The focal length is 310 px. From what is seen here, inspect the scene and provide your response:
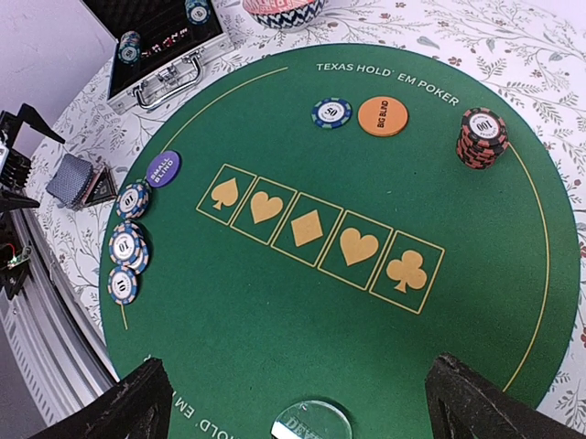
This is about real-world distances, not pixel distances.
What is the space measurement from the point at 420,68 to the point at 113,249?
1.253 ft

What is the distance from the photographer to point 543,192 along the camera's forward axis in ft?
0.71

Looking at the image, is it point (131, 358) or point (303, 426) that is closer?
point (303, 426)

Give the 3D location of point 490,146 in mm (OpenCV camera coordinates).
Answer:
(154, -56, 210)

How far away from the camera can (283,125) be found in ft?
1.02

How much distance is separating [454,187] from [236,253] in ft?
0.65

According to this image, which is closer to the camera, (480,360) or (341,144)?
(480,360)

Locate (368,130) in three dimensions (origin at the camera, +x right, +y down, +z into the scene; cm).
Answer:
(6.9, -8.2, 28.1)

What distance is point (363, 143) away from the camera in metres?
0.28

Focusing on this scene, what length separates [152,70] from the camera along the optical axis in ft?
1.23

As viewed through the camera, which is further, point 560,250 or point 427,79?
point 427,79

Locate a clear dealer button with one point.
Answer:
[311, 421]

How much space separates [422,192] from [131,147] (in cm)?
35.4

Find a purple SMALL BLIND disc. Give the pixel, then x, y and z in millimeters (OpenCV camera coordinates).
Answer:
[164,167], at (-146, -56, 327)

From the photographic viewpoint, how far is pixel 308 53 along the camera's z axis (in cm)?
34.9

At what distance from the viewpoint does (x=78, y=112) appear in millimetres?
465

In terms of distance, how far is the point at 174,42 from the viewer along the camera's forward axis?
0.43 m

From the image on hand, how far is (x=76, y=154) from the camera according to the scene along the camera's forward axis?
0.41 m

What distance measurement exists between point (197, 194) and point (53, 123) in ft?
1.74
